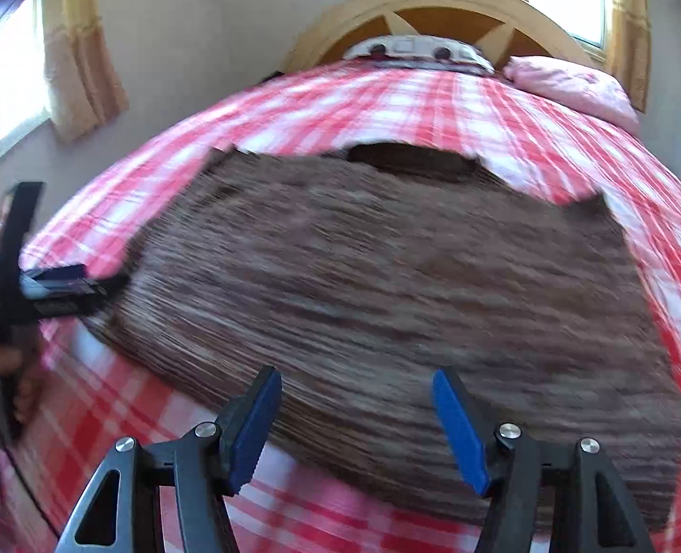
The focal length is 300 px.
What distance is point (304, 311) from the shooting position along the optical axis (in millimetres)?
169

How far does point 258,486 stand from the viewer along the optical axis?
0.102 metres

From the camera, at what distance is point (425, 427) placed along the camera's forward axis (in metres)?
0.111

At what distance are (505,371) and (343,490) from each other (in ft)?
0.302

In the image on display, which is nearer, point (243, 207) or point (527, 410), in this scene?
point (527, 410)

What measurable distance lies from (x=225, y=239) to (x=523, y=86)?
1164 mm

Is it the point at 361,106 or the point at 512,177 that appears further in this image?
the point at 361,106

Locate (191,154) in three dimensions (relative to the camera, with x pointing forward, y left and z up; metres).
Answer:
(0.436, 0.260, 0.215)

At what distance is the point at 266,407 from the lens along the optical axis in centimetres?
9.2

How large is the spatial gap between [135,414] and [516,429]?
7.43 inches

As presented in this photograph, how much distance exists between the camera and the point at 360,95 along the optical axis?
0.596m

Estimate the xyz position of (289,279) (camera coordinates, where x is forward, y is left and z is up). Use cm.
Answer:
(18.6, 3.2, -0.2)

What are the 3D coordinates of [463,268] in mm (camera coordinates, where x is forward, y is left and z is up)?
(172, -76, 6)

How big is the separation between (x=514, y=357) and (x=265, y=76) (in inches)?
82.17

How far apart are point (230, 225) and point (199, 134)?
450mm

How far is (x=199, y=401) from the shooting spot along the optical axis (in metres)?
0.134

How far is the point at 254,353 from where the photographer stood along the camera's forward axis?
153 mm

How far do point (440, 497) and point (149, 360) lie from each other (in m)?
0.178

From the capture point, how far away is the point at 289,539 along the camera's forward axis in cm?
8.3

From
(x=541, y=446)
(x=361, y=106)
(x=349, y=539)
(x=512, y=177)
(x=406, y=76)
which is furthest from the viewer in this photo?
(x=406, y=76)

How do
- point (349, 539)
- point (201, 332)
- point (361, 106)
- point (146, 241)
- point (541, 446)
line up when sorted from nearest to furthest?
point (541, 446), point (349, 539), point (201, 332), point (146, 241), point (361, 106)

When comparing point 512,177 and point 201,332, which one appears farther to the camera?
point 512,177

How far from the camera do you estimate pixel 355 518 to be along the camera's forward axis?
0.287ft
